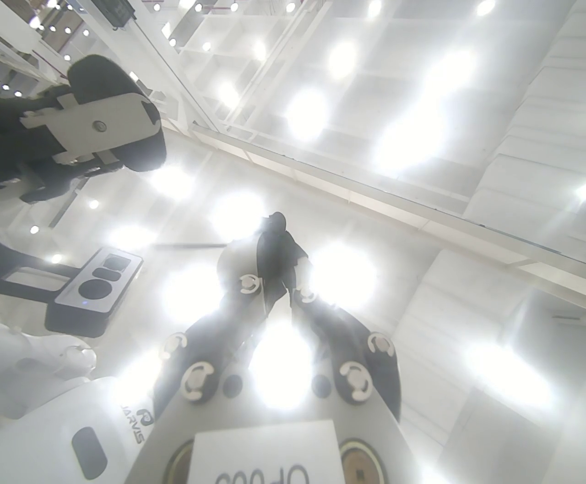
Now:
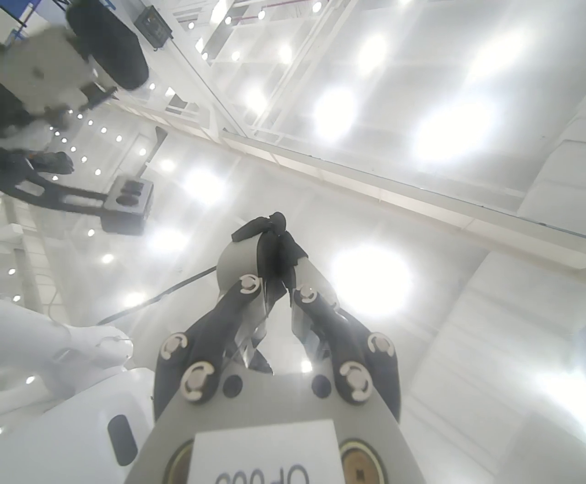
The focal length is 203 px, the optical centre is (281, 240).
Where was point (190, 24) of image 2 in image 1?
[156, 6]
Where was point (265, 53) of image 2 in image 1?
[238, 47]
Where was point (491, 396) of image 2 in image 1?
[441, 377]
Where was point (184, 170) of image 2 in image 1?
hidden
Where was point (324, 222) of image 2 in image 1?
[297, 222]
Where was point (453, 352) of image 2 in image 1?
[411, 340]
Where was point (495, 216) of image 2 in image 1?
[445, 217]
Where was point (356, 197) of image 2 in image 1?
[328, 198]
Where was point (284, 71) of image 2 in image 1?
[258, 67]
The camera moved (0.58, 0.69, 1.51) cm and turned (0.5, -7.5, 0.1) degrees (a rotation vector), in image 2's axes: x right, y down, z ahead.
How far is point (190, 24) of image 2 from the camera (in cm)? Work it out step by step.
Match in image 1: (156, 6)
Lens distortion: small
Without the rotation = (156, 6) rotated by (-0.5, 7.5, -0.1) degrees = (191, 26)
Parallax in y = 26 - 24 = 2 px, too small to triangulate
Depth ≈ 490.9 cm
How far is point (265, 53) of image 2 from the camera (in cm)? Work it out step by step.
Match in image 1: (238, 47)
Lens distortion: small
Without the rotation = (238, 47) rotated by (-0.5, 7.5, -0.1) degrees = (265, 54)
Parallax in y = 54 - 53 = 1 px, too small to triangulate
Depth ≈ 496.1 cm
